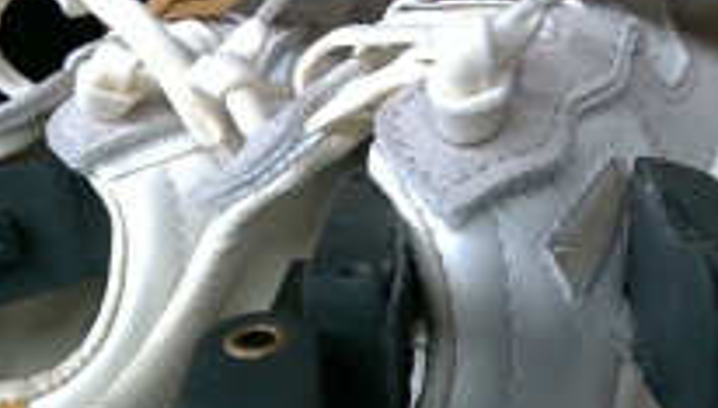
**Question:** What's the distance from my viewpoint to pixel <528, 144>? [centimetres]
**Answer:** About 9.0 cm from the camera.

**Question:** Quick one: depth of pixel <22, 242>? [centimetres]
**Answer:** I'd say 13.2 cm.

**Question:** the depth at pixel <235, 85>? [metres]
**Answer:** Roughly 0.126 m.

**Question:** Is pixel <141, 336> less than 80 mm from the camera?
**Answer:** No.

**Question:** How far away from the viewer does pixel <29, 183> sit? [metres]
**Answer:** Depth: 0.132 m.

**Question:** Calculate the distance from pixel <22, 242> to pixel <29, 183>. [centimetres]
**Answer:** About 1.0 cm, straight-line.

